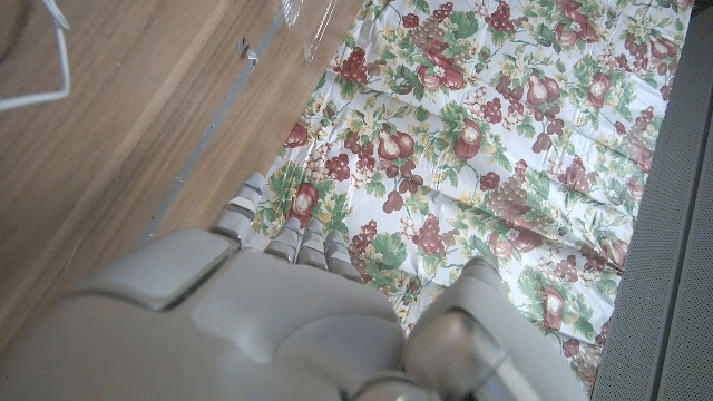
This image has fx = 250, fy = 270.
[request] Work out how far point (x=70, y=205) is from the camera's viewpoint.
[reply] 177 millimeters
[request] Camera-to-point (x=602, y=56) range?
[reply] 681 millimeters
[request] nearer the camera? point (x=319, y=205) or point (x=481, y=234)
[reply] Point (x=319, y=205)
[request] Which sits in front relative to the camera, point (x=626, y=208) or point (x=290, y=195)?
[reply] Point (x=290, y=195)
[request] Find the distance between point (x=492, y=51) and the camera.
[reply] 636 millimeters
